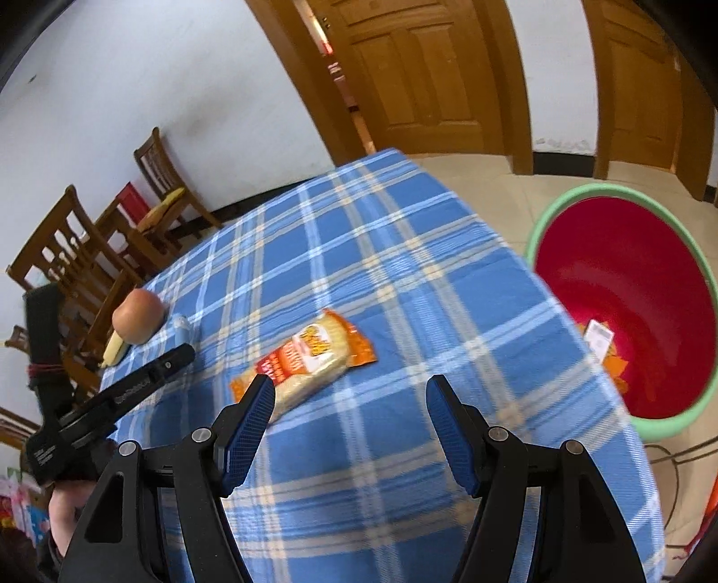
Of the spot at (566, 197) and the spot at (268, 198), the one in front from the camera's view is the spot at (566, 197).
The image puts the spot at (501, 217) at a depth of 94 cm.
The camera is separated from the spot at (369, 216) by 27 cm.
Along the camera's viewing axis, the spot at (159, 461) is 6 cm out.
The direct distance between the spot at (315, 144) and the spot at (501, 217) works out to 94 cm.
